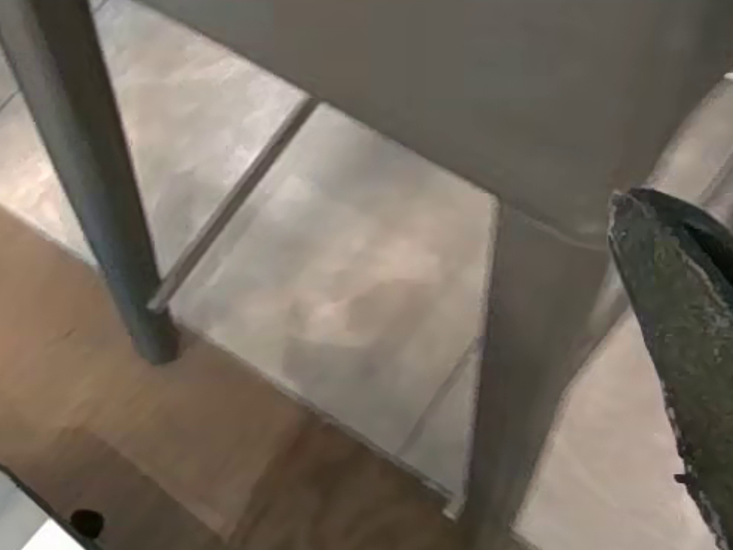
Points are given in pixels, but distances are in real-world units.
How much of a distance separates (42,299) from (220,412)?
23.7 centimetres

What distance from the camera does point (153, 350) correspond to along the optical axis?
0.90m

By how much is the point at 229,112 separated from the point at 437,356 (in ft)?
1.23

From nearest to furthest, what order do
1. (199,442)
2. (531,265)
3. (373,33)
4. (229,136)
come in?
(373,33), (531,265), (199,442), (229,136)

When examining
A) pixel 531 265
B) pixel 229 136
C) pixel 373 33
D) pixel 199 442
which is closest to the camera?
pixel 373 33

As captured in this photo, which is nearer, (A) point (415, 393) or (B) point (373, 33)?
(B) point (373, 33)

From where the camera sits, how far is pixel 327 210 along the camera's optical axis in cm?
100.9

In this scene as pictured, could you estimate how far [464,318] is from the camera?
3.122ft

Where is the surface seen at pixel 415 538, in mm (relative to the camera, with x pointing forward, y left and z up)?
(843, -38, -226)

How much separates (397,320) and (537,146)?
0.63 metres

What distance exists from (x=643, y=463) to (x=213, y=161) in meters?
0.52

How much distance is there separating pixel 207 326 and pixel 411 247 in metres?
0.22

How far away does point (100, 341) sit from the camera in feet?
3.09

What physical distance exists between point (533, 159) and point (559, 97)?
0.115 feet

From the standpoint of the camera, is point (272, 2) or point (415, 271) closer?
point (272, 2)

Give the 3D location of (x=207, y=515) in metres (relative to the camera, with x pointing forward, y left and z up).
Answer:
(0.855, 0.145, -0.217)

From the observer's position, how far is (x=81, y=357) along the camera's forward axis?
3.062ft

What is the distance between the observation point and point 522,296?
1.336 feet

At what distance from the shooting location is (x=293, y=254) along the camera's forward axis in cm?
98.4

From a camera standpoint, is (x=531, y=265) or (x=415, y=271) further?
(x=415, y=271)

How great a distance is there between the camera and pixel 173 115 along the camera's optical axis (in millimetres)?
1080

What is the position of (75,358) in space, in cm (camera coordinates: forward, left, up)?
(93.4, 29.6, -8.6)

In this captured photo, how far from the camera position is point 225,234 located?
1.00 metres
